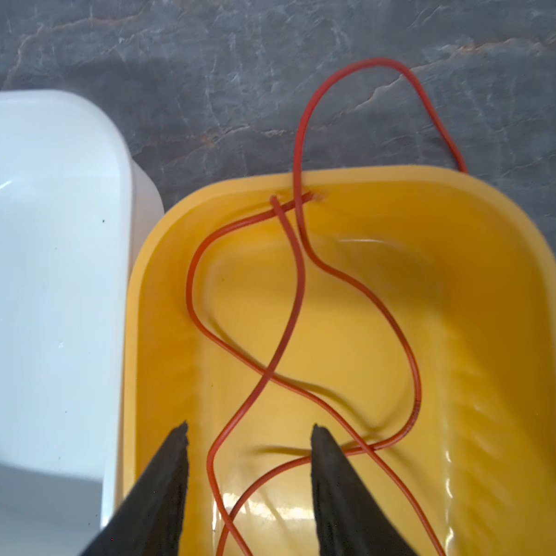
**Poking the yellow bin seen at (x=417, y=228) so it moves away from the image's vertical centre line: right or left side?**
Left.

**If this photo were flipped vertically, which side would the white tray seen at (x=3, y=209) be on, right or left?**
Left.

